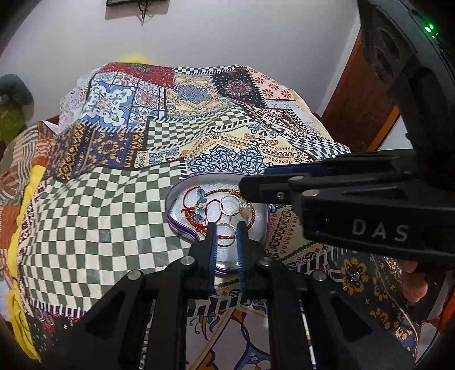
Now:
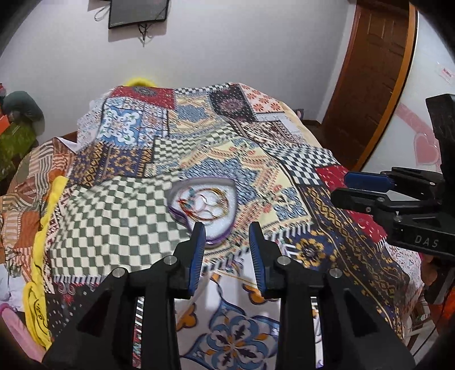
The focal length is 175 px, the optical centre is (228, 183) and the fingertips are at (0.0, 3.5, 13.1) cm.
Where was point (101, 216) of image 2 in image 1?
[74, 225]
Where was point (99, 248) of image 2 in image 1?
[74, 272]
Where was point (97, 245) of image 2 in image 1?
[71, 268]
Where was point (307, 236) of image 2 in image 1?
[349, 256]
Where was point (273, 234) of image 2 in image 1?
[317, 257]
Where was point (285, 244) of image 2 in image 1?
[331, 270]
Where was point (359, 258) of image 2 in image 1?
[395, 277]
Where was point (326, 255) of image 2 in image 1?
[369, 277]
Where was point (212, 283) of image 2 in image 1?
[233, 323]
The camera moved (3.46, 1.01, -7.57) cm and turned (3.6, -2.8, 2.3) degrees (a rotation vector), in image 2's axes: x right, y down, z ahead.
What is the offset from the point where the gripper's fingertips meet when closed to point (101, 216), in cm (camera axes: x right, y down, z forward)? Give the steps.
In image 1: (74, 225)
Lens distortion: too large to triangulate
Depth by eye ≈ 20.5 cm
Right of the camera ≈ -18.6 cm
Down from the camera ≈ 4.8 cm
From the fingertips = (right, down, depth) - fingertips = (-18.6, 4.8, 20.5) - (0.0, 3.5, 13.1) = (-18.6, 1.3, 7.4) cm
Between the fingers? no
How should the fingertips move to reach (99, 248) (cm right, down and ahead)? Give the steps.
In image 1: (74, 272)
Lens distortion: too large to triangulate
Depth by eye ≈ 17.9 cm
Right of the camera ≈ -17.6 cm
Down from the camera ≈ 8.9 cm
From the fingertips = (right, down, depth) - fingertips = (-17.6, 8.9, 17.9) - (0.0, 3.5, 13.1) = (-17.6, 5.4, 4.8) cm
Between the fingers? no
